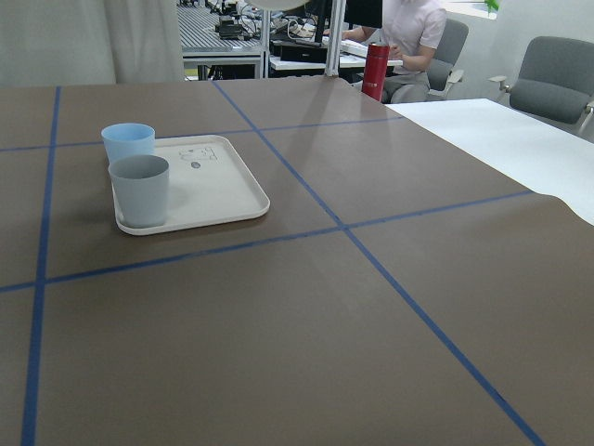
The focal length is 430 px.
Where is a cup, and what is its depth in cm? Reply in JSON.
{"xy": [151, 171], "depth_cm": 60.1}
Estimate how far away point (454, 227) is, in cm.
66.0
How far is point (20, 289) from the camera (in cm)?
48.1
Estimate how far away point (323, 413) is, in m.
0.38
